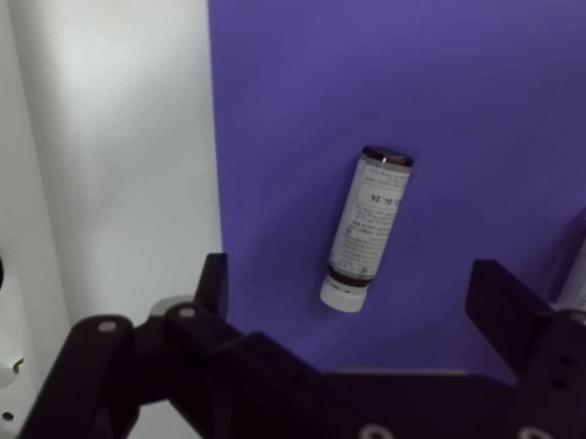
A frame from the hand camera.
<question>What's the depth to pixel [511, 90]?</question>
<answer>217 mm.</answer>
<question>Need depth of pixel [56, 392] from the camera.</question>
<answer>83 mm.</answer>
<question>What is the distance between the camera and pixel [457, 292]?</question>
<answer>250 mm.</answer>
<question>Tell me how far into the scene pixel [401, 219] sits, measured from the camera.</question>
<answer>234 mm.</answer>
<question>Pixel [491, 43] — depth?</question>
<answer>210 mm.</answer>
